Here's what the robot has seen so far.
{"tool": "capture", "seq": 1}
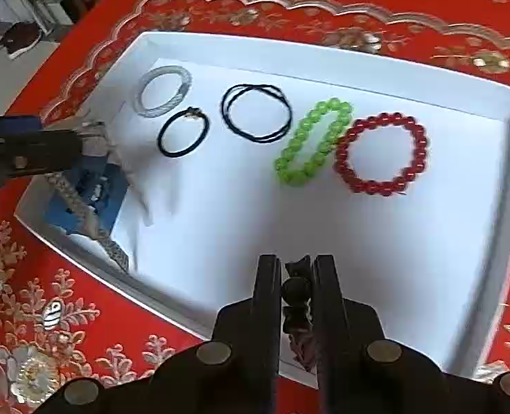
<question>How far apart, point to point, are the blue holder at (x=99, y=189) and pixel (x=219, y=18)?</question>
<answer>roughly 21.7 cm</answer>
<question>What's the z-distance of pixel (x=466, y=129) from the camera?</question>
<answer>roughly 26.6 cm</answer>
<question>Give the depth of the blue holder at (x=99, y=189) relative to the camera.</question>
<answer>roughly 30.8 cm</answer>
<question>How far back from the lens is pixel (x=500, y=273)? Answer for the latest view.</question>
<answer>roughly 19.9 cm</answer>
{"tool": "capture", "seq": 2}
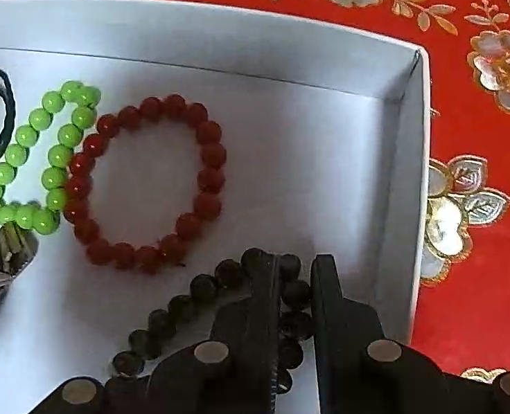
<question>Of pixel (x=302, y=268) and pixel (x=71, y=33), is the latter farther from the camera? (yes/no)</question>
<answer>yes</answer>
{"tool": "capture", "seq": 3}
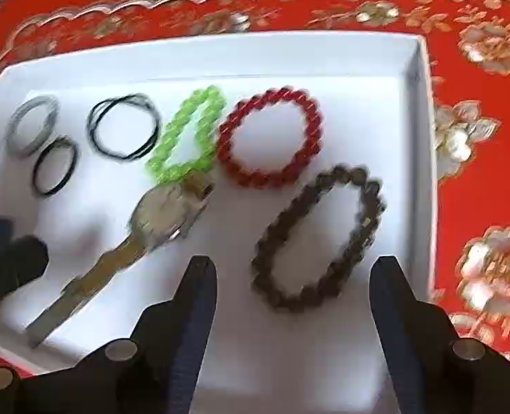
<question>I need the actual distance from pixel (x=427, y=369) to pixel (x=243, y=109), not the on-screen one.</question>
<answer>roughly 20.3 cm</answer>
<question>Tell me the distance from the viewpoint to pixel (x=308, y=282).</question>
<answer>roughly 20.5 cm</answer>
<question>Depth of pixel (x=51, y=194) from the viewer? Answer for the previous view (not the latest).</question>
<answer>roughly 15.1 cm</answer>
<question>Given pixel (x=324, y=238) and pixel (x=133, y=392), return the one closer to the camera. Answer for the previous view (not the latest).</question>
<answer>pixel (x=133, y=392)</answer>
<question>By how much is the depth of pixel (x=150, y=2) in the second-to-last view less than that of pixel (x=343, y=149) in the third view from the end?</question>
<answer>14.6 cm</answer>
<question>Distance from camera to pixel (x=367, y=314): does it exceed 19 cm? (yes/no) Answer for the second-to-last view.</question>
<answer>no</answer>
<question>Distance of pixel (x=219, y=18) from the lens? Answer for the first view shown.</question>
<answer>roughly 40.4 cm</answer>
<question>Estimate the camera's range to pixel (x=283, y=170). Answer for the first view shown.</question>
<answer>roughly 28.9 cm</answer>
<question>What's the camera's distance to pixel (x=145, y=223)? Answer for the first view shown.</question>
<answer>roughly 30.6 cm</answer>
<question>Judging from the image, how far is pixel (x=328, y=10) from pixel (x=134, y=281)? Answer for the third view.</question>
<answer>roughly 22.4 cm</answer>
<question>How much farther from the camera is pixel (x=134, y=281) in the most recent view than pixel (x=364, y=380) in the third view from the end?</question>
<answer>15.9 cm</answer>
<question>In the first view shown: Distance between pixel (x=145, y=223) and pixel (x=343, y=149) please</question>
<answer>roughly 15.1 cm</answer>
